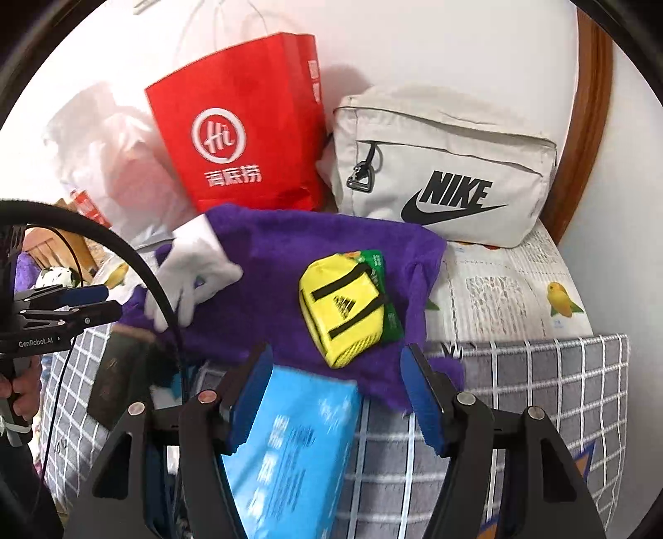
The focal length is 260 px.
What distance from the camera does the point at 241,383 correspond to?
0.268ft

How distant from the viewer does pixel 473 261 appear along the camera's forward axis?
30.7cm

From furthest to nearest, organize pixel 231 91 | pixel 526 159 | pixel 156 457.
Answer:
pixel 526 159 → pixel 231 91 → pixel 156 457

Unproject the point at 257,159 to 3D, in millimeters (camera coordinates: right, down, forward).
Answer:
(-104, -161, 297)

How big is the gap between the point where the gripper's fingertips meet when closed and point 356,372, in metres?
0.11

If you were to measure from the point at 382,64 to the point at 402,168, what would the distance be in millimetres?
210

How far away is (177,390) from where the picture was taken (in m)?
0.23

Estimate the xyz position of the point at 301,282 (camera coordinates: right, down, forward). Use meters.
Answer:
(-0.039, 0.000, 0.274)

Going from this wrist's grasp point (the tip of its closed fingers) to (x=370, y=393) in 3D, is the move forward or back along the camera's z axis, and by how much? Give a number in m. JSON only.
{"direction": "forward", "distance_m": 0.057}

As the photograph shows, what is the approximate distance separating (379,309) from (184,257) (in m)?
0.21

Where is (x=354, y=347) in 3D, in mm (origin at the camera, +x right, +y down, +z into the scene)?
(16, 58, 220)

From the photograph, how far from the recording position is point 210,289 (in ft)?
0.89

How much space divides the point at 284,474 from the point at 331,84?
48.9 cm

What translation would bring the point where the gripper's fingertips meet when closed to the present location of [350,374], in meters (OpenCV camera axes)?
(0.011, 0.046, 0.087)

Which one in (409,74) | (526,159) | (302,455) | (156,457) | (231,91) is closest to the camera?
(156,457)

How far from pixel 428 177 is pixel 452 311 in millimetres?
159

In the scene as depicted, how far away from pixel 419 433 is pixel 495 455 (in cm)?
8.4

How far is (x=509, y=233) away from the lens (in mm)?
299

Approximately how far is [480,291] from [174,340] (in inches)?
13.90

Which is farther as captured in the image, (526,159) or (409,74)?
(409,74)

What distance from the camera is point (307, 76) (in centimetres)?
24.6

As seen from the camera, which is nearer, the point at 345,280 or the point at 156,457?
the point at 156,457

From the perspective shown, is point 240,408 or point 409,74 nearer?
point 240,408

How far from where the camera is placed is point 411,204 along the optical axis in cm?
29.2

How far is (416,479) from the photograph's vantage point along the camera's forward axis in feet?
0.52

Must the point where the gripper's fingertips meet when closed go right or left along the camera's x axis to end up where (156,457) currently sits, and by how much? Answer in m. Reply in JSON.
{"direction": "left", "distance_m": 0.058}

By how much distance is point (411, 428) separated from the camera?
190 millimetres
